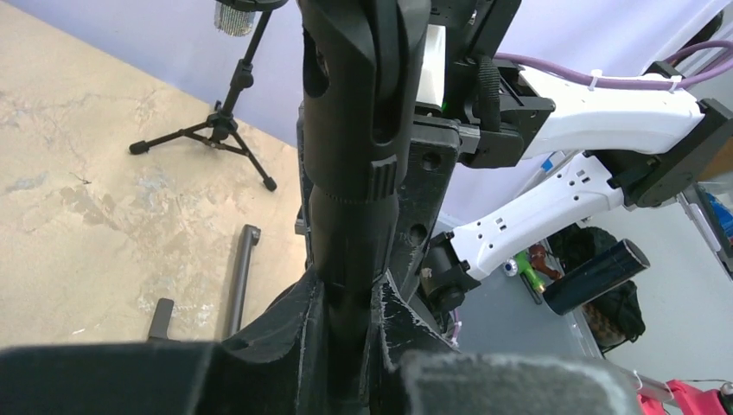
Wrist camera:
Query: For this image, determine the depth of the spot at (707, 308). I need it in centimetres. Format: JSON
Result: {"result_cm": 156.5}
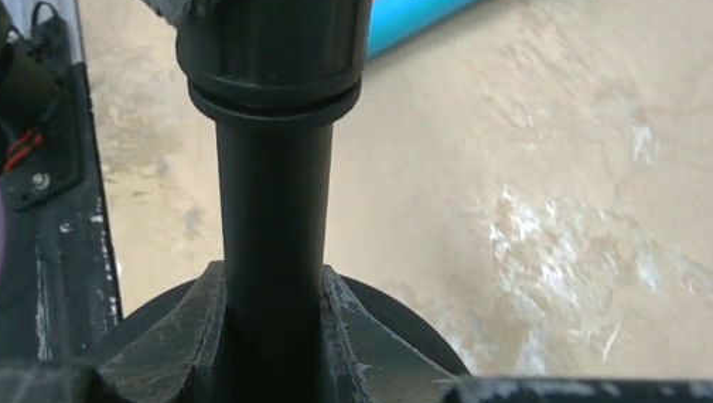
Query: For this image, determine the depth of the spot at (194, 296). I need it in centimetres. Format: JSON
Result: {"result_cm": 11.4}
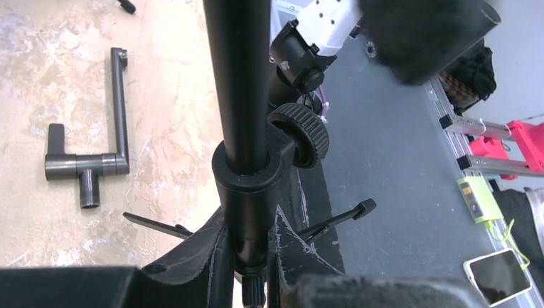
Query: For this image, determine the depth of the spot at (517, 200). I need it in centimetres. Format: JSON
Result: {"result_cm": 83.5}
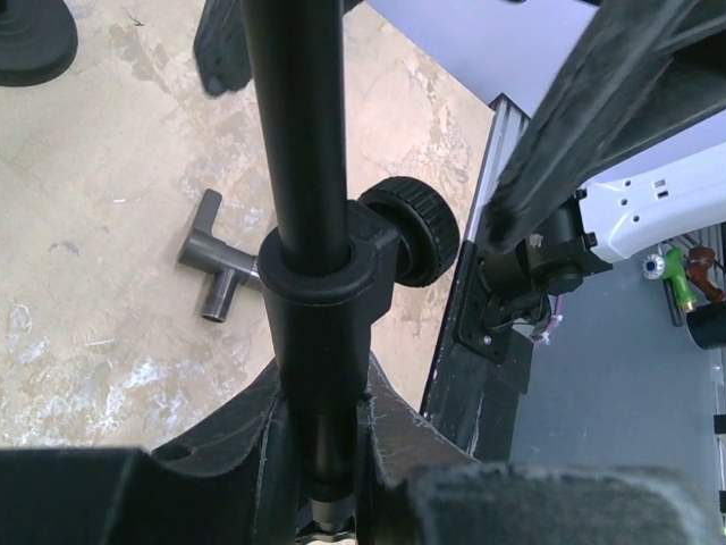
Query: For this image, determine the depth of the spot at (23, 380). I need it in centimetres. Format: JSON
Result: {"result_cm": 31.3}
